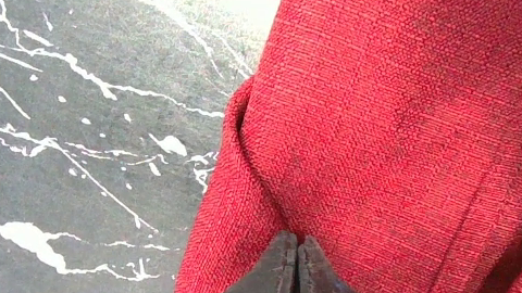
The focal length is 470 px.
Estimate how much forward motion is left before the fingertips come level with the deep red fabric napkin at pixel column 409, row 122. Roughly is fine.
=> 2 centimeters
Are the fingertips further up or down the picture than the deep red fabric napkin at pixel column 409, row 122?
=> Down
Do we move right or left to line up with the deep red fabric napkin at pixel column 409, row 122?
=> Right
